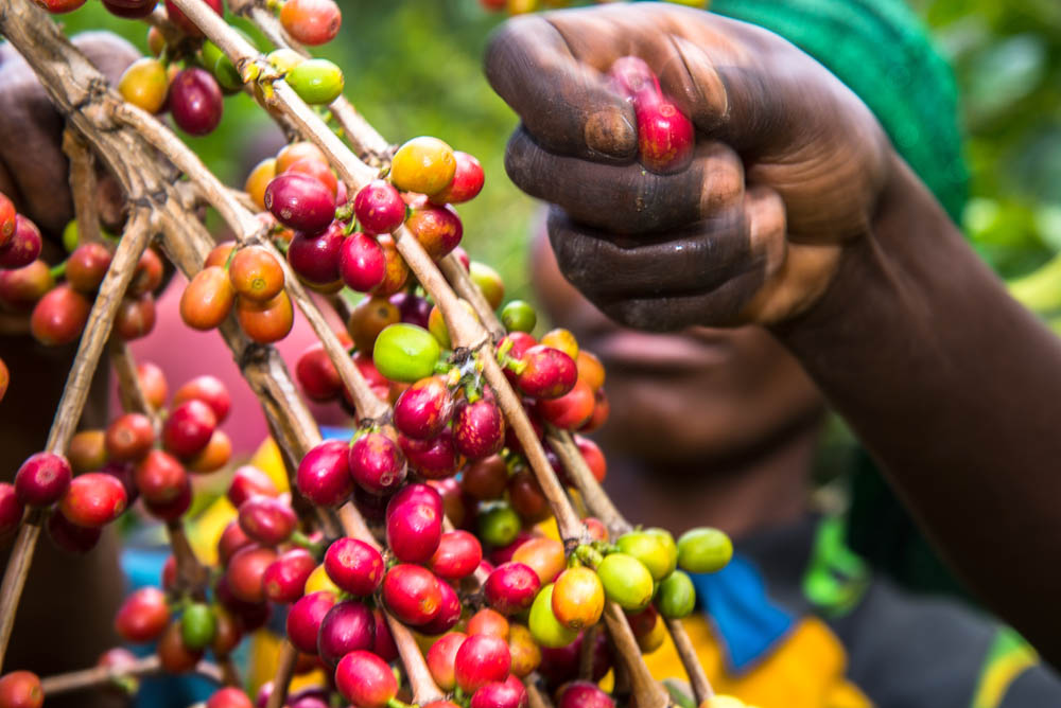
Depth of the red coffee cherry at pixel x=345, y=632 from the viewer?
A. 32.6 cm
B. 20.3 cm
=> A
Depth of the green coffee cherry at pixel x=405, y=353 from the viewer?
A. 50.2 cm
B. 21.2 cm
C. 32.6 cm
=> C
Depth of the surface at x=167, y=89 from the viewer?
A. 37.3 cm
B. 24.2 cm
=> A
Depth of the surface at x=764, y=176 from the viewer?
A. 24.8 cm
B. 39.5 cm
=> B
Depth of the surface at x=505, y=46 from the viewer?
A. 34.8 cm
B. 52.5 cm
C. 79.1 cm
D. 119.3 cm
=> A
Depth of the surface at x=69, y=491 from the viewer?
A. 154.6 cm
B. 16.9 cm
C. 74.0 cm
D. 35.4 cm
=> D
